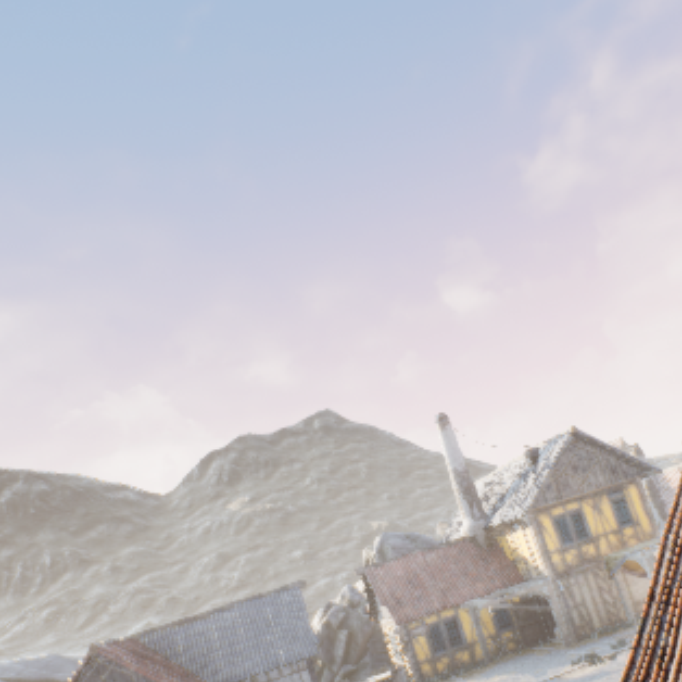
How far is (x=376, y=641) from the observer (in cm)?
3712

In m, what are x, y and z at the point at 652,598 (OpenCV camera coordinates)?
(4.20, 3.48, 8.54)

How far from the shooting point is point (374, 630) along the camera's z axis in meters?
37.5

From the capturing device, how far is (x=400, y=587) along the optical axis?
3097 cm

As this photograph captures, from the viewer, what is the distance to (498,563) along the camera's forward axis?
31685 mm

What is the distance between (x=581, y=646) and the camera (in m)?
26.3

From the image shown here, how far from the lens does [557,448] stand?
2991 cm

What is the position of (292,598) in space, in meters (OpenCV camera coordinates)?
(-2.17, 11.76, 30.07)

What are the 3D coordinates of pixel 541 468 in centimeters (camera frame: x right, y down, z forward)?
(912, 588, 3014)

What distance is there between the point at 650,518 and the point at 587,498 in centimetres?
318

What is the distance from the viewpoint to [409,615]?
29.4 m

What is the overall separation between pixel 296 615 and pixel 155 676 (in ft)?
28.3

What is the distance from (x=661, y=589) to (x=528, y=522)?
21492mm

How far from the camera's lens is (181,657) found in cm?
2807

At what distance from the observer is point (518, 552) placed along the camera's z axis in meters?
30.8
